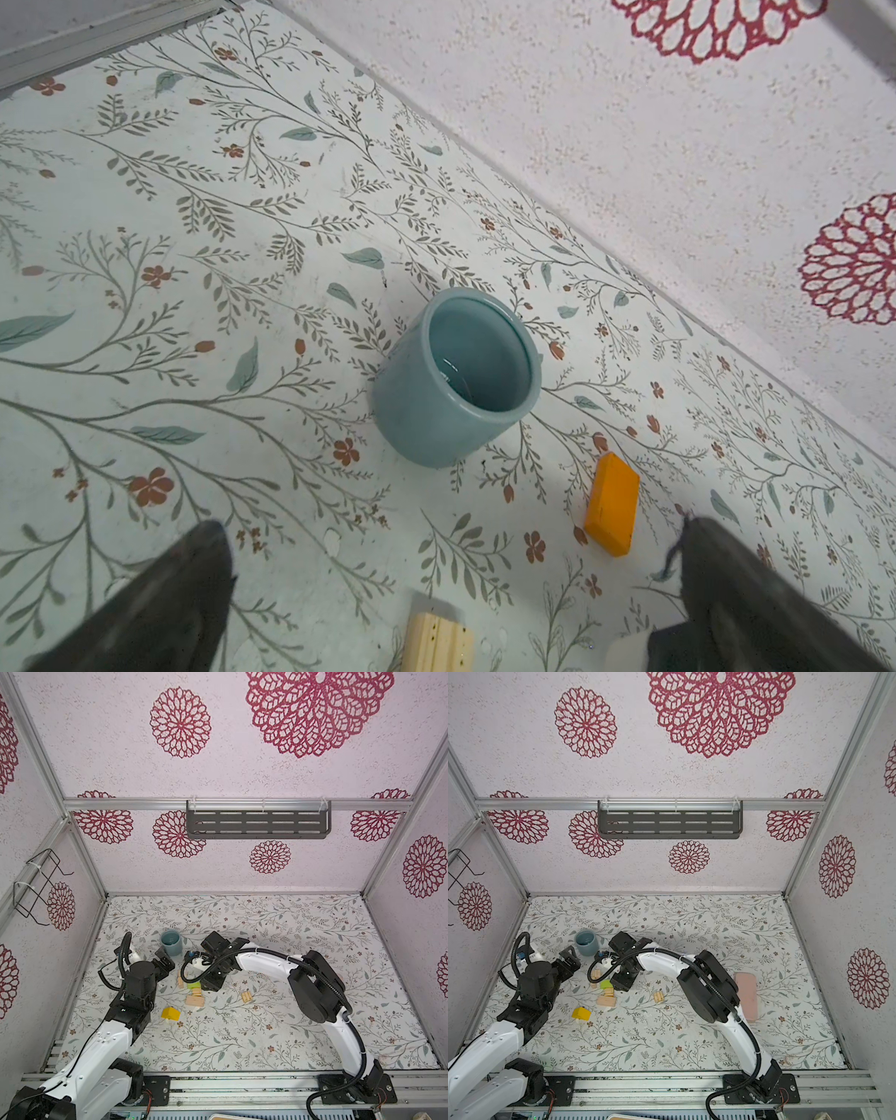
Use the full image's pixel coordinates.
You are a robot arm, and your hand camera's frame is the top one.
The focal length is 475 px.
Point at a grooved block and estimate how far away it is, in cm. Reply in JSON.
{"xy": [436, 655], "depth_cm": 21.6}
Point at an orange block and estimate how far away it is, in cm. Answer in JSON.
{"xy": [612, 505], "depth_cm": 31.9}
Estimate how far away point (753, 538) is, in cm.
39.5
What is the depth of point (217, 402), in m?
0.243
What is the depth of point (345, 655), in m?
0.212
